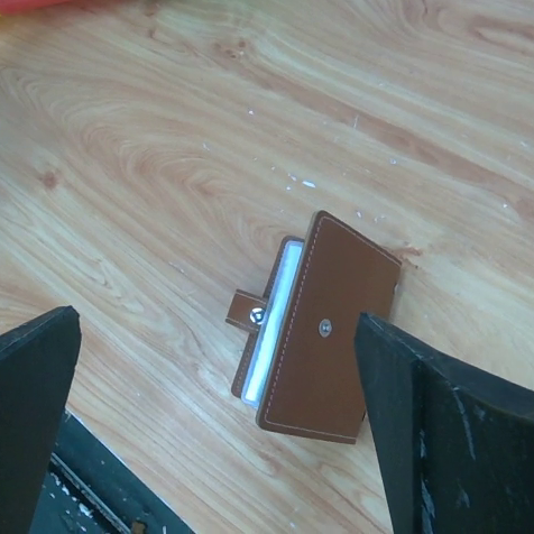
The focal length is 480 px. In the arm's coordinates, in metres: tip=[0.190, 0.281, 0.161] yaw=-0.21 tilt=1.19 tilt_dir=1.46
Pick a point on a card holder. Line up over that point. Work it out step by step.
Card holder: pixel (335, 273)
Spot straight below the gripper: (289, 362)
Gap right in the image ≈ 0.033 m
Gap up in the image ≈ 0.035 m
Image right, in the arm's axes = (cos(yaw), sin(yaw)) = (cos(-0.21), sin(-0.21)) = (0.978, -0.208)
Image up, in the arm's axes = (-sin(yaw), cos(yaw)) = (0.208, 0.978)
Move = gap right * image right + gap up * image up = 0.033 * (0.978, -0.208) + 0.035 * (0.208, 0.978) = (0.040, 0.027) m
New position = tip + move = (0.190, 0.281) + (0.040, 0.027) = (0.230, 0.308) m
Length of the move = sqrt(0.040^2 + 0.027^2) = 0.048 m
Lined up before moving (within 0.02 m)? 0.048 >= 0.02, so no
